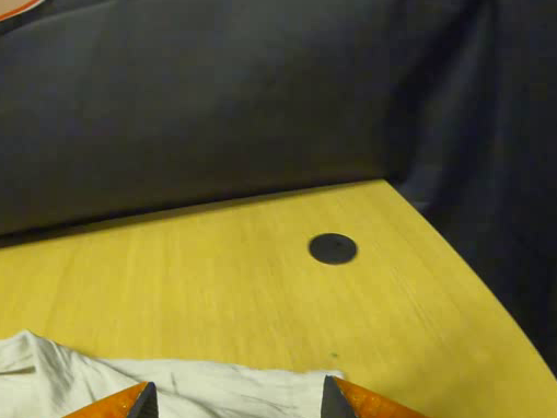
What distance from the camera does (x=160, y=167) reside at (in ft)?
1.31

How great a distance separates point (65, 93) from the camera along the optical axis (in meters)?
0.32

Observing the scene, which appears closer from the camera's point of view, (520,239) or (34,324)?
(34,324)

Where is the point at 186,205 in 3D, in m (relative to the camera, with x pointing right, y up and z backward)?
(-0.124, 0.007, -0.460)

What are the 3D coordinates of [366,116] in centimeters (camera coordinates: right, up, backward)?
(11.5, 13.7, -43.2)

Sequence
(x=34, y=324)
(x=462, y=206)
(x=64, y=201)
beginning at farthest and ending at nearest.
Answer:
1. (x=462, y=206)
2. (x=64, y=201)
3. (x=34, y=324)

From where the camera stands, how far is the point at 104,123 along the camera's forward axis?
345 millimetres

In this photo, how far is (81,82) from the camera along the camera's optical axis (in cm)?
31.8

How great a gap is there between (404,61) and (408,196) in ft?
0.76

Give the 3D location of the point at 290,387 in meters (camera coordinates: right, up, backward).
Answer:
(0.012, -0.143, -0.219)

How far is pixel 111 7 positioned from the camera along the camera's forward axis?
0.29m

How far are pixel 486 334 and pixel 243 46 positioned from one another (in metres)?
0.41

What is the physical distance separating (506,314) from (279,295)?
229 mm

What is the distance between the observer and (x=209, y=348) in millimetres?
265

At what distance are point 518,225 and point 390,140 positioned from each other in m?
0.26

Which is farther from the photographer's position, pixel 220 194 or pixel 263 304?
pixel 220 194

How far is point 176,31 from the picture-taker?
1.061 ft

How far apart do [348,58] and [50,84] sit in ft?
1.13

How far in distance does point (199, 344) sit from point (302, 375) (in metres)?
0.10

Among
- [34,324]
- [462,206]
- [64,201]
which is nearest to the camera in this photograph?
[34,324]

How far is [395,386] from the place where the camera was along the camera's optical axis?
22.4 centimetres

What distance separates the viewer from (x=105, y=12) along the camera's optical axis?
28.8 centimetres
